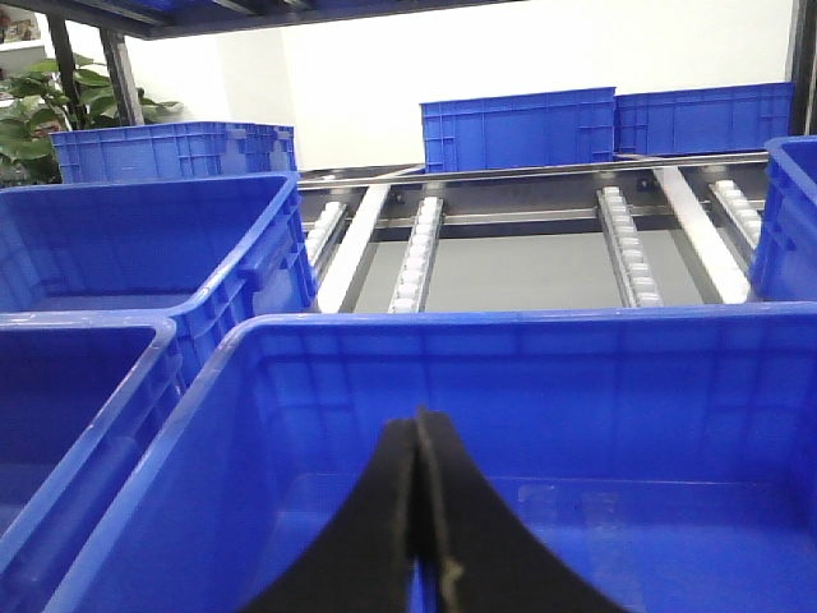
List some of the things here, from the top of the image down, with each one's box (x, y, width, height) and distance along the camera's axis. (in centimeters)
- metal roller rack: [8, 0, 809, 313]; 99.9 cm
- blue plastic bin: [615, 83, 178, 72]; 154.4 cm
- blue plastic bin: [421, 88, 193, 84]; 133.8 cm
- blue plastic bin: [51, 123, 245, 60]; 146.9 cm
- blue plastic bin: [749, 137, 68, 163]; 62.6 cm
- blue plastic bin: [0, 172, 315, 209]; 81.9 cm
- blue plastic bin: [46, 304, 771, 309]; 48.1 cm
- blue plastic bin: [0, 314, 184, 299]; 53.0 cm

